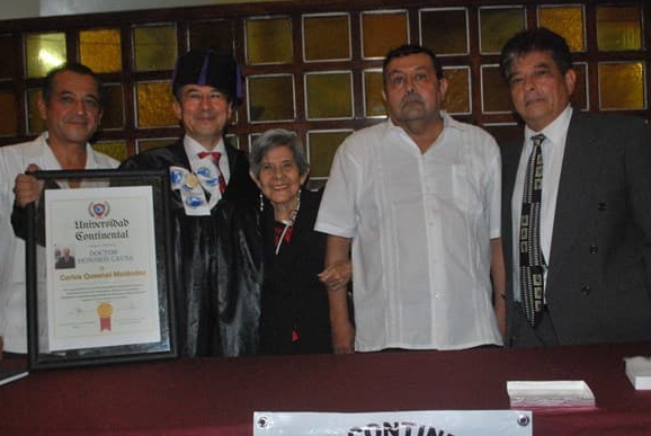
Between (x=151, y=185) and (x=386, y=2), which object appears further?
(x=386, y=2)

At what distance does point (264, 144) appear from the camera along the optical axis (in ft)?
7.99

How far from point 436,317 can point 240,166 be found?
0.95 meters

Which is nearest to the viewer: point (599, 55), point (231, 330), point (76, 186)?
point (76, 186)

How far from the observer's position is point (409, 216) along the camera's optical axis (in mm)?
2191

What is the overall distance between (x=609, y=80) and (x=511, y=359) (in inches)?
104

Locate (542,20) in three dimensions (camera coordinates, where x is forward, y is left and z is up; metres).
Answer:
(3.66, -1.26, 1.14)

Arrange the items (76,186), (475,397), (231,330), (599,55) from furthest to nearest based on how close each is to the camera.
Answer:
(599,55), (231,330), (76,186), (475,397)

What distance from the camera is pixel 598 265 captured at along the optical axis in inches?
79.4

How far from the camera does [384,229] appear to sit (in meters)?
2.22

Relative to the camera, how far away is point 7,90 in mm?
3955

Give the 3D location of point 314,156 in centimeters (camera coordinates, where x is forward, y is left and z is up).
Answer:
(381, 6, 37)

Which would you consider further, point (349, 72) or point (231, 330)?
point (349, 72)

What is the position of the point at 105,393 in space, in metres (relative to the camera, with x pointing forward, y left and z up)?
(1.46, 0.49, -0.40)

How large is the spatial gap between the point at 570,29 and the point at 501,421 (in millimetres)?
3034

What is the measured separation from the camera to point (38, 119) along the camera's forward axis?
3.94 m

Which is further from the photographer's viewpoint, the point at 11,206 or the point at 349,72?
the point at 349,72

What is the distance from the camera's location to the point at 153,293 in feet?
5.47

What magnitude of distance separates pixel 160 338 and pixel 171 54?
100 inches

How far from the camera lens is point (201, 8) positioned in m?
3.75

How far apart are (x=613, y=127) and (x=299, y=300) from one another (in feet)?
4.07

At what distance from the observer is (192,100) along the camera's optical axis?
247 cm

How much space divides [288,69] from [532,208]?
2032 mm
